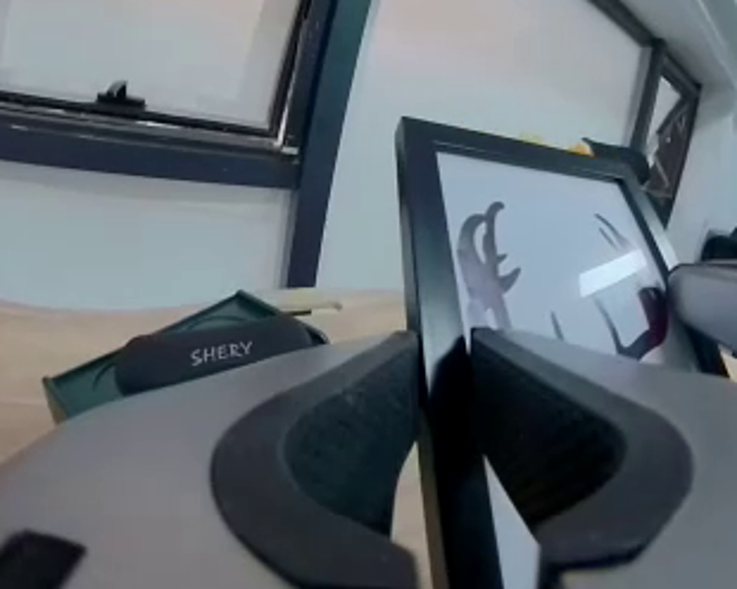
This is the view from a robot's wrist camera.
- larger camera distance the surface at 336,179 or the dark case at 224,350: the surface at 336,179
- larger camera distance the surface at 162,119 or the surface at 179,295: the surface at 179,295
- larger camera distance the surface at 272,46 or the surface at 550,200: the surface at 272,46
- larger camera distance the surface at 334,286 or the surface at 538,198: the surface at 334,286
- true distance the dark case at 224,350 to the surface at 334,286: 770 mm
